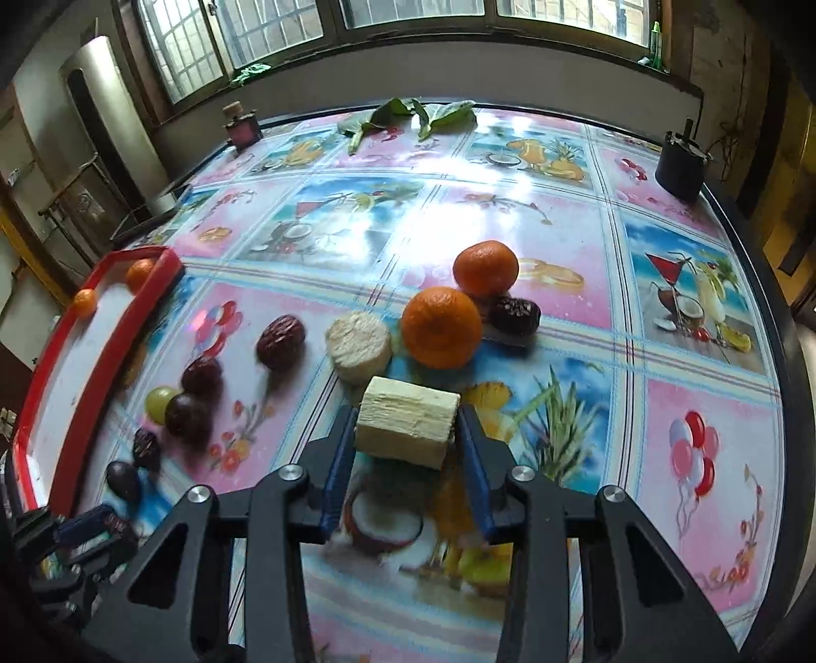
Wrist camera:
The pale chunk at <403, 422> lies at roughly 11cm from the camera.
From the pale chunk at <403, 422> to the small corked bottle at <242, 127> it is 56cm.
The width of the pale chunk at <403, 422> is 3cm.
